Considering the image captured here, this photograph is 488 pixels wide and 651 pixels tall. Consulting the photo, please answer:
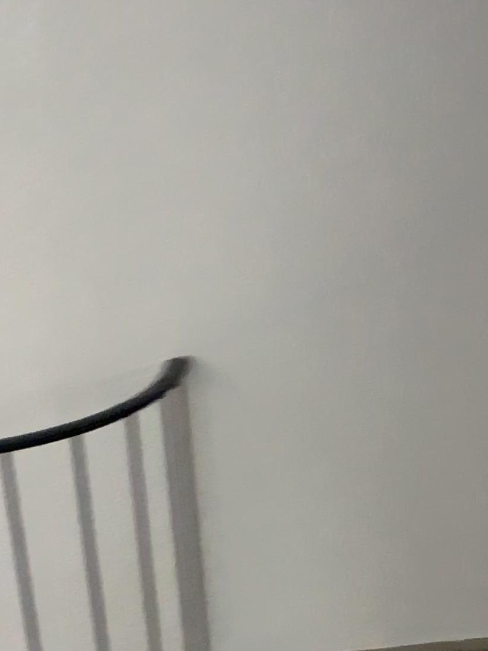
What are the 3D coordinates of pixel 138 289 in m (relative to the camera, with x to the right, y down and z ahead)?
(-0.23, -0.08, 2.13)

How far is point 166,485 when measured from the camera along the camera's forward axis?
7.42ft

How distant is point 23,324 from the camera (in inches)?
83.6

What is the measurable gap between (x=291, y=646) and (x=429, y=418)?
71cm

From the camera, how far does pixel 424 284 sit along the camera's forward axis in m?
2.20

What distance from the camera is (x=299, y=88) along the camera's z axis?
205 cm

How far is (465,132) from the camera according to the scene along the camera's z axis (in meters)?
2.12

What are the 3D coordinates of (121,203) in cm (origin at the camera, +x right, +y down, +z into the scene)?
(-27, -26, 208)

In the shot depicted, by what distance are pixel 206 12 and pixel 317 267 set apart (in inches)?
23.1

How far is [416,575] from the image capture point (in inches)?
94.4

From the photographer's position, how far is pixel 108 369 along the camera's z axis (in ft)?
7.14

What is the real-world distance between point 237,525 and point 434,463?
19.9 inches

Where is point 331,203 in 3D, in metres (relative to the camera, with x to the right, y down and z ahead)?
(0.19, -0.27, 2.12)

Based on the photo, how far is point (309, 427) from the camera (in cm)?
225

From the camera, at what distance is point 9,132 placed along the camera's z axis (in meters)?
2.02
